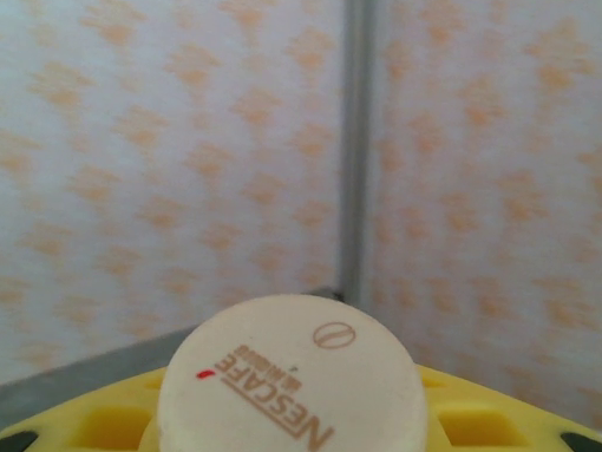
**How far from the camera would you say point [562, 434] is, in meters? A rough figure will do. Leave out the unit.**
0.06

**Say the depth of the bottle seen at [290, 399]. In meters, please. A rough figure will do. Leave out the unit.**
0.06

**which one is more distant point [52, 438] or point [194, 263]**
point [194, 263]

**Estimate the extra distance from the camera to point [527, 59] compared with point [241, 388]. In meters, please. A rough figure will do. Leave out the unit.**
0.29

